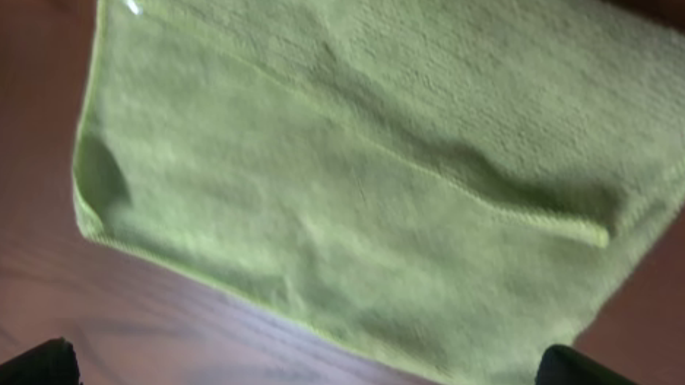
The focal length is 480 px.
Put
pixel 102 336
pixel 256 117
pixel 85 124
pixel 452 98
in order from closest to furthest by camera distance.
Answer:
1. pixel 452 98
2. pixel 256 117
3. pixel 85 124
4. pixel 102 336

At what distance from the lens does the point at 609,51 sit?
206mm

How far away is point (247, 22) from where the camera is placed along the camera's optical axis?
23.9 cm

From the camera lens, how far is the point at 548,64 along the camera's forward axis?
212 millimetres

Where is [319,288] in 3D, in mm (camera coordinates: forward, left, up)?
(264, 13, -54)

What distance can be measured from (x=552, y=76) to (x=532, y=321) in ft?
0.384

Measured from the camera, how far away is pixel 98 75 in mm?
266

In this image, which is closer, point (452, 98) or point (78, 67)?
point (452, 98)

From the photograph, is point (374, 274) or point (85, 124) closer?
point (374, 274)

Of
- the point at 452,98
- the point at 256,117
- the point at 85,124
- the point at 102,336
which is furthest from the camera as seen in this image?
the point at 102,336

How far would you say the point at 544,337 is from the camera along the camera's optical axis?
0.789ft

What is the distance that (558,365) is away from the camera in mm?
90

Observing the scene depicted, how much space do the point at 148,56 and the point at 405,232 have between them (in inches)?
6.68

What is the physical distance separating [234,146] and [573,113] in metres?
0.164

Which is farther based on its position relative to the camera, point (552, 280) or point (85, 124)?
point (85, 124)

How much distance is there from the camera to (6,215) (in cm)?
31.1

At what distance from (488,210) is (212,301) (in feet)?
0.553

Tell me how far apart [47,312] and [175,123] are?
185 mm

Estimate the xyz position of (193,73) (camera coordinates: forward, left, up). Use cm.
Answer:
(25.2, 8.1, 6.4)

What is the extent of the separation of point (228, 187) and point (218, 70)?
6.3cm

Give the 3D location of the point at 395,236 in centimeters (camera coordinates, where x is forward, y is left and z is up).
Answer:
(24.6, -2.6, -2.3)

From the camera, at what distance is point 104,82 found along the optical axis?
267 millimetres

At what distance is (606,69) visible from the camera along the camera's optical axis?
8.18 inches
